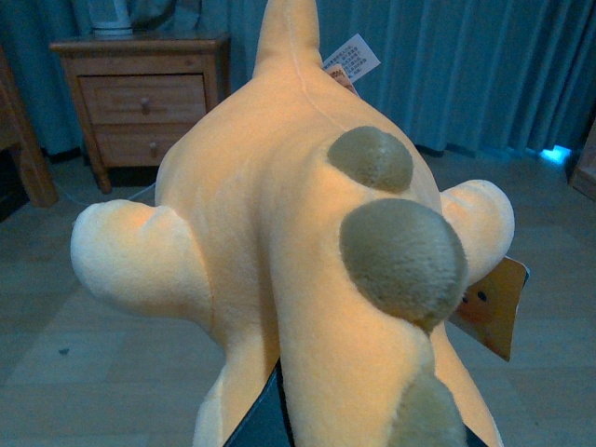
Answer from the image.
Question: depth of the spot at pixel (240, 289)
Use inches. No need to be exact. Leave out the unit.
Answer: 5

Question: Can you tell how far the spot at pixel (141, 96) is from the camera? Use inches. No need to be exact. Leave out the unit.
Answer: 48

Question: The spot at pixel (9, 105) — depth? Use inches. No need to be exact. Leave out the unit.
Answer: 43

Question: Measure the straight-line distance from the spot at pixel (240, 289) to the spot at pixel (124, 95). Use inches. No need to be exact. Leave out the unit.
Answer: 51

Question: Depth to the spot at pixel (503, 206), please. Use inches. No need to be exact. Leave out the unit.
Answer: 7

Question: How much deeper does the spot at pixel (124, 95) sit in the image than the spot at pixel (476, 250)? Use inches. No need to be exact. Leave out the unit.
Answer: 41

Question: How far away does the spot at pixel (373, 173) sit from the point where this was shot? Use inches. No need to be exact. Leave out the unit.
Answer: 3

